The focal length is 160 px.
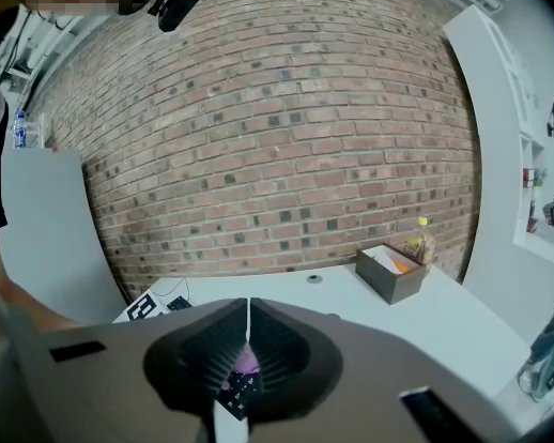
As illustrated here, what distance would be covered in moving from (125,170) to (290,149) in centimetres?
73.0

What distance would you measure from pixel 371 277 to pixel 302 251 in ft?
0.896

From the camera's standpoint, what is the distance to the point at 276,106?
1.660 feet

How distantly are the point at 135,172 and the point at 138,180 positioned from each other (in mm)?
39

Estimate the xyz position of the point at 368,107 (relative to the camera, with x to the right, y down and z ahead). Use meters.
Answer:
(0.367, -0.433, 0.516)

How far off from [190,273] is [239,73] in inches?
34.10

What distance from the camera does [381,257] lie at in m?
0.499

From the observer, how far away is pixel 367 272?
1.655 feet

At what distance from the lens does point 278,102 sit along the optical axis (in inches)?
19.76

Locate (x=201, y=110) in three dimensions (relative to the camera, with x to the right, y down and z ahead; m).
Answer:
(-0.271, -0.420, 0.491)

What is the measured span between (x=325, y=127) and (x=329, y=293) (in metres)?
0.568

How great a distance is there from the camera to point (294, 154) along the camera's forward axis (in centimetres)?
55.5

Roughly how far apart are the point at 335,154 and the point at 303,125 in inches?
6.12

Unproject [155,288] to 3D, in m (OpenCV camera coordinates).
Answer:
(-0.537, 0.309, 0.574)

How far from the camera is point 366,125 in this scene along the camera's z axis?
1.753 ft

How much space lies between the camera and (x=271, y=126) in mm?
525

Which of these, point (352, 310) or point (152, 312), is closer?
point (152, 312)

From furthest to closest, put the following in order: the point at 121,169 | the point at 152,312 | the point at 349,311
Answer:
1. the point at 121,169
2. the point at 349,311
3. the point at 152,312

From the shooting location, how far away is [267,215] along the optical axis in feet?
1.995

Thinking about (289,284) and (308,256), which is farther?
(308,256)

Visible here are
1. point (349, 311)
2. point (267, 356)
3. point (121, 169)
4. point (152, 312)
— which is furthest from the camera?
point (121, 169)

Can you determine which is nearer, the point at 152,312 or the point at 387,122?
the point at 152,312

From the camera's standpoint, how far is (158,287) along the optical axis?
1.918 ft
